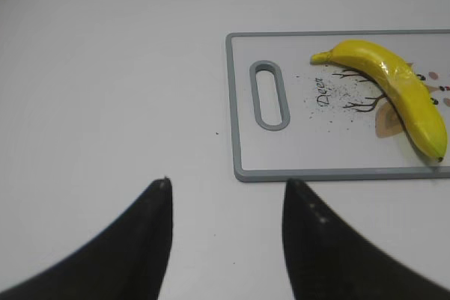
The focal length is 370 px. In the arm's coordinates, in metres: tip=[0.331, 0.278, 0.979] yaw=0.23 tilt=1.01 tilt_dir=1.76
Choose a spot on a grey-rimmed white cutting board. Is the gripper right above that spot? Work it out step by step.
Grey-rimmed white cutting board: pixel (340, 132)
Where the gripper would land: below the image
Error right in the image ≈ 0.140 m
Error up in the image ≈ 0.179 m
Image right, in the arm's axes = (cos(yaw), sin(yaw)) = (cos(0.23), sin(0.23)) = (0.974, 0.228)
Image up, in the arm's axes = (-sin(yaw), cos(yaw)) = (-0.228, 0.974)
Move = error right × image right + error up × image up = 0.140 × (0.974, 0.228) + 0.179 × (-0.228, 0.974) = (0.096, 0.206) m
Target = tip + move = (0.331, 0.278) + (0.096, 0.206) = (0.427, 0.484) m
Length of the move = √(0.096² + 0.206²) = 0.227 m
Lined up (within 0.02 m)? 0.227 ≥ 0.02, so no
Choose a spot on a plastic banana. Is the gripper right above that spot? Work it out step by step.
Plastic banana: pixel (365, 56)
Where the gripper would land: below the image
Error right in the image ≈ 0.180 m
Error up in the image ≈ 0.272 m
Image right, in the arm's axes = (cos(yaw), sin(yaw)) = (cos(0.23), sin(0.23)) = (0.974, 0.228)
Image up, in the arm's axes = (-sin(yaw), cos(yaw)) = (-0.228, 0.974)
Move = error right × image right + error up × image up = 0.180 × (0.974, 0.228) + 0.272 × (-0.228, 0.974) = (0.113, 0.306) m
Target = tip + move = (0.331, 0.278) + (0.113, 0.306) = (0.444, 0.584) m
Length of the move = √(0.113² + 0.306²) = 0.326 m
Lined up (within 0.02 m)? 0.326 ≥ 0.02, so no
